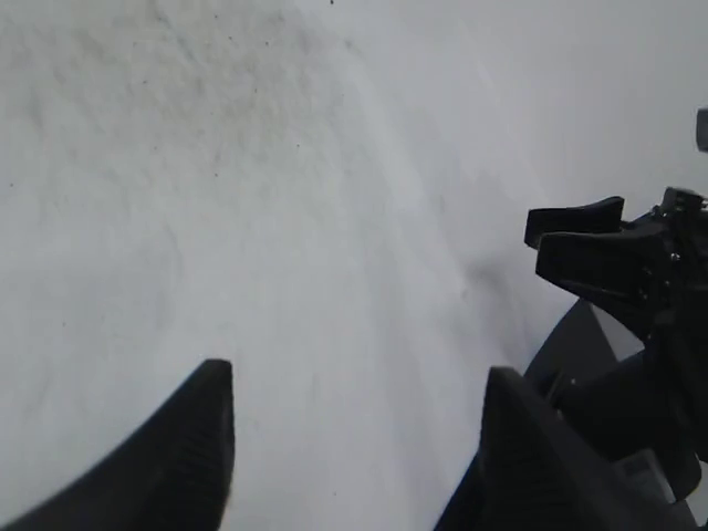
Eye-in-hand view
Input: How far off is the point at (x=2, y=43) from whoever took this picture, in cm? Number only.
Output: 22.6
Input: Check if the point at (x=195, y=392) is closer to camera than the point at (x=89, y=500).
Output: No
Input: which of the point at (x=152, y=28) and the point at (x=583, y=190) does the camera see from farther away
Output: point at (x=583, y=190)
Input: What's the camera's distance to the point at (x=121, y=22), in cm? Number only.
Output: 27.8
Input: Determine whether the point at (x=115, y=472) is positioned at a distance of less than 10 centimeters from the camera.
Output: Yes
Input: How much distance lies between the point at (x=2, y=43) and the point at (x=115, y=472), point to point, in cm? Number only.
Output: 21.6
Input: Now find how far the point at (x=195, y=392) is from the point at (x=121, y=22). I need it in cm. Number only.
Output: 24.2
